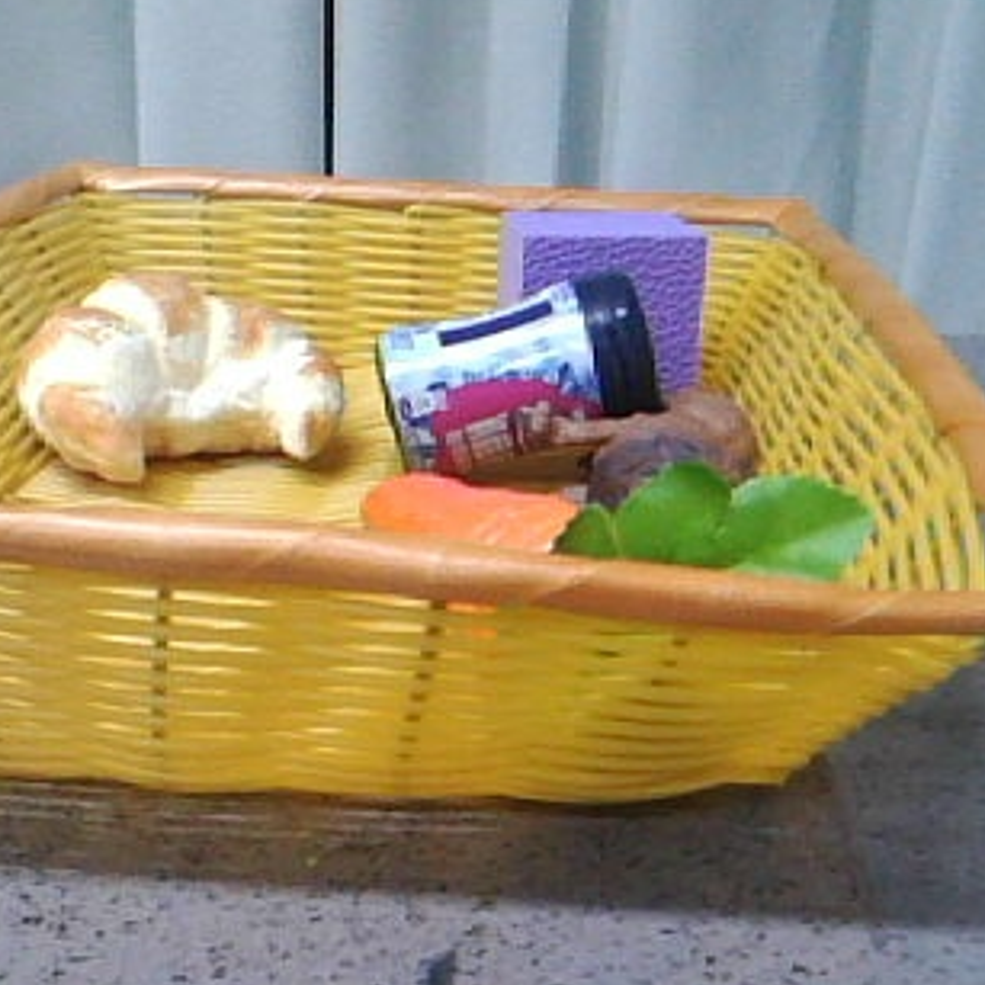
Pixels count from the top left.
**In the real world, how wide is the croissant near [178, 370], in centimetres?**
5.7 centimetres.

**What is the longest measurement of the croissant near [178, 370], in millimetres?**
95 millimetres.

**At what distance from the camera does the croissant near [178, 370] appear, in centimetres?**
47.8 centimetres.

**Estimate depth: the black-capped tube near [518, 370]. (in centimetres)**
45.2 centimetres.

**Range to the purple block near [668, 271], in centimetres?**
49.5 centimetres.

